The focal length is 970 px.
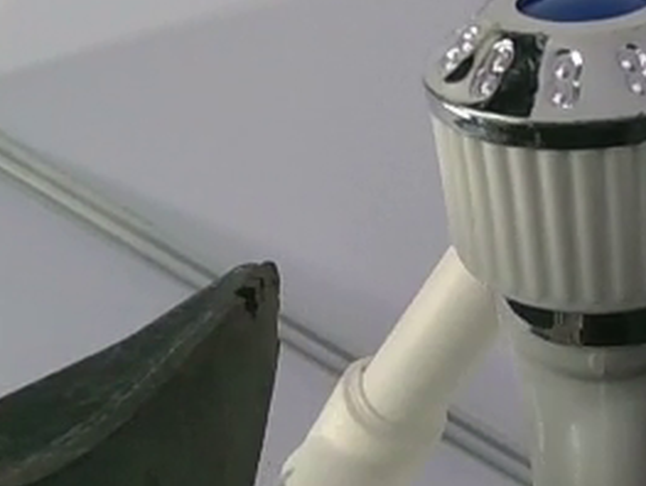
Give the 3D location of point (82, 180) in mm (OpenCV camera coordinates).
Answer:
(-242, -66, 1041)

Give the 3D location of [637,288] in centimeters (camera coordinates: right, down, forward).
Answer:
(3.6, 0.5, 10.8)

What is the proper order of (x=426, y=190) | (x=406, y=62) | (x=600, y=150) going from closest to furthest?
1. (x=600, y=150)
2. (x=406, y=62)
3. (x=426, y=190)

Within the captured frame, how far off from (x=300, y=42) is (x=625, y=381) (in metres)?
0.629

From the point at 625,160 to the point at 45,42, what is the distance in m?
0.856

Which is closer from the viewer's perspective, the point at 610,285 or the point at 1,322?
the point at 610,285

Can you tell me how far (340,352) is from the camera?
102.1cm

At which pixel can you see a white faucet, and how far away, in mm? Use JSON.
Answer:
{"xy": [598, 150], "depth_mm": 100}

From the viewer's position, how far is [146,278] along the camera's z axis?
41.32 inches

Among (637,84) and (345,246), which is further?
(345,246)

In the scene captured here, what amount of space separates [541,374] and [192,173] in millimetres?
819

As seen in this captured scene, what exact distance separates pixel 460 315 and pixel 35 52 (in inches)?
29.57

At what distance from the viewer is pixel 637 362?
115mm

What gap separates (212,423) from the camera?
125 mm

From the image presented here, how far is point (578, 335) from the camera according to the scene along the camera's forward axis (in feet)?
0.375

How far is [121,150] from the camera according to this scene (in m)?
0.958

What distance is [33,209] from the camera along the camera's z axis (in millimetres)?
1061

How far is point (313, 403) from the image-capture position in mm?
1023
